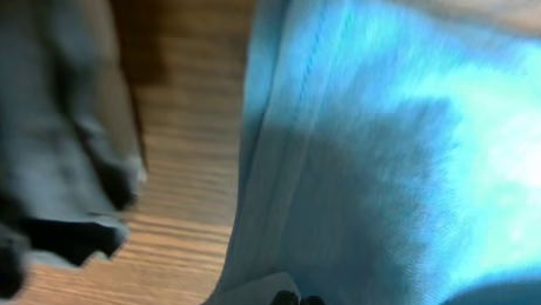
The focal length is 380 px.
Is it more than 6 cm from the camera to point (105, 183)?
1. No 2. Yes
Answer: 2
